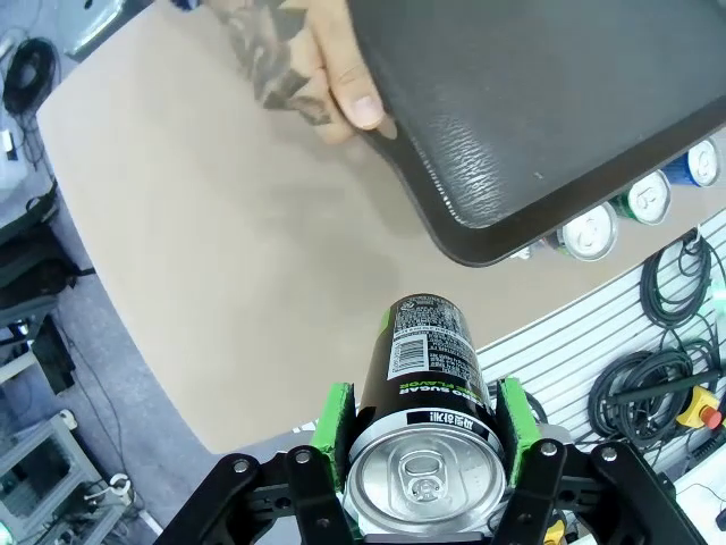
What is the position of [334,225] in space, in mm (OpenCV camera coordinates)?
(-30, -58, 460)

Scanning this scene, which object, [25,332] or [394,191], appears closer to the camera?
[394,191]

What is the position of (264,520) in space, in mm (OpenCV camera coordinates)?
(-27, 69, 100)

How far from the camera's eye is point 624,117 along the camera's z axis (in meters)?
0.267

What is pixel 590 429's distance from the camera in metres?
0.653

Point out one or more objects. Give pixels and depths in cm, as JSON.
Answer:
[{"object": "can", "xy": [427, 360], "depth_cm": 14.6}]

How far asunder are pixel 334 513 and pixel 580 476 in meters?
0.065

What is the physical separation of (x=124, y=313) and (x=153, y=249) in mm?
111

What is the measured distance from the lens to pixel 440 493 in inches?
4.15

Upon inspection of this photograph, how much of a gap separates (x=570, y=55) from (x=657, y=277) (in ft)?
1.649

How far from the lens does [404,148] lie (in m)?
0.271

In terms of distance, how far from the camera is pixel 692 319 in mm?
595

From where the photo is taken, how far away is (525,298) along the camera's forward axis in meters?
0.465

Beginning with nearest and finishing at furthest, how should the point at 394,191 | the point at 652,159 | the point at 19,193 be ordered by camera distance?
the point at 652,159
the point at 394,191
the point at 19,193

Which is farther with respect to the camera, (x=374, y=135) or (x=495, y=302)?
(x=495, y=302)

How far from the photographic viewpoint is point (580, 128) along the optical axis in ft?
0.894

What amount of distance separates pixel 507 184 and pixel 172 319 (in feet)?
1.428

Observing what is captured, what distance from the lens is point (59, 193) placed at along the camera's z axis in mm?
1392
